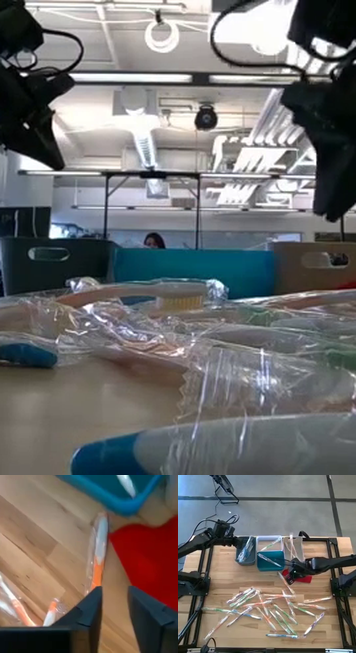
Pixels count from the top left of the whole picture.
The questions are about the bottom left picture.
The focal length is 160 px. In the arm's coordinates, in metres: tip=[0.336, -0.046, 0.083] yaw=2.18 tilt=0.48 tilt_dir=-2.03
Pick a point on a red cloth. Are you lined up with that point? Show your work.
Red cloth: pixel (173, 559)
Spot straight below the gripper: (128, 582)
Gap right in the picture ≈ 0.049 m
Gap up in the picture ≈ 0.027 m
Picture right, in the arm's axes = (cos(yaw), sin(yaw)) = (cos(2.18), sin(2.18)) = (-0.572, 0.820)
Picture up, in the arm's axes = (-sin(yaw), cos(yaw)) = (-0.820, -0.572)
Move = gap right × picture right + gap up × picture up = 0.049 × (-0.572, 0.820) + 0.027 × (-0.820, -0.572) = (-0.050, 0.025) m
Goal = tip + move = (0.336, -0.046) + (-0.050, 0.025) = (0.286, -0.021) m
Distance to move = √((-0.050)² + 0.025²) = 0.056 m
Lined up (within 0.02 m)? 0.056 ≥ 0.02, so no
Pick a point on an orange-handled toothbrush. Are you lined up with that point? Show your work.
Orange-handled toothbrush: pixel (98, 556)
Spot straight below the gripper: (128, 582)
Gap right in the picture ≈ -0.036 m
Gap up in the picture ≈ 0.034 m
Picture right, in the arm's axes = (cos(yaw), sin(yaw)) = (cos(2.18), sin(2.18)) = (-0.572, 0.820)
Picture up, in the arm's axes = (-sin(yaw), cos(yaw)) = (-0.820, -0.572)
Move = gap right × picture right + gap up × picture up = -0.036 × (-0.572, 0.820) + 0.034 × (-0.820, -0.572) = (-0.007, -0.049) m
Goal = tip + move = (0.336, -0.046) + (-0.007, -0.049) = (0.329, -0.095) m
Distance to move = √((-0.007)² + (-0.049)²) = 0.049 m
Lined up (within 0.02 m)? 0.049 ≥ 0.02, so no
